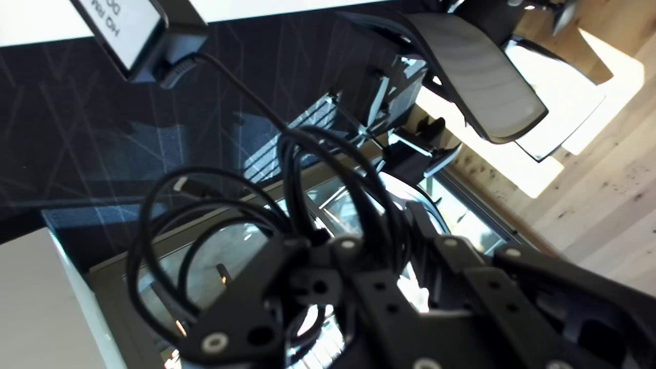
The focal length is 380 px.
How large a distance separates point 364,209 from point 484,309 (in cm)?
5.9

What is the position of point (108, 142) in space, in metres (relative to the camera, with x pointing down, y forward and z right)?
(-0.180, 1.537, -0.910)

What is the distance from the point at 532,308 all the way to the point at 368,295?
0.126 ft

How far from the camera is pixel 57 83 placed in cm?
124.8

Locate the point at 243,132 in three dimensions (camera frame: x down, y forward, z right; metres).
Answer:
(-0.290, 2.041, -0.478)

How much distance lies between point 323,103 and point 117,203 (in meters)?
1.26

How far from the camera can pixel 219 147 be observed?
78.78 inches

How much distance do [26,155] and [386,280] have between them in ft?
5.53

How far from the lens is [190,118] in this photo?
5.675ft

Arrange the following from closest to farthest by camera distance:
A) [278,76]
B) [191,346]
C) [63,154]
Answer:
1. [191,346]
2. [63,154]
3. [278,76]

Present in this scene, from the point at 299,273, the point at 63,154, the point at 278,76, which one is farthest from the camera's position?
the point at 278,76

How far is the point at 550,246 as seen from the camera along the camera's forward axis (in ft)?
8.91

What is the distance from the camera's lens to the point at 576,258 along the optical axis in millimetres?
2604

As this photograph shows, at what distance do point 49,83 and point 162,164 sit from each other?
2.103ft

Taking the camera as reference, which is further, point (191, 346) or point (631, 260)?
point (631, 260)

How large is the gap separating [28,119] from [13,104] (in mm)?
73

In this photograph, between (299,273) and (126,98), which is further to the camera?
(126,98)

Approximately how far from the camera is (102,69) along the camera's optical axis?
4.315 feet

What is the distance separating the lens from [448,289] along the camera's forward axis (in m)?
0.12

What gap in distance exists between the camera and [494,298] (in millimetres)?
95

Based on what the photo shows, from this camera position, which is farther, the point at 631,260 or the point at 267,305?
the point at 631,260

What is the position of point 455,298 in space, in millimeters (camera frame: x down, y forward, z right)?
(34, 113, 37)

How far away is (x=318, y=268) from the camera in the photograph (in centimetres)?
11.6
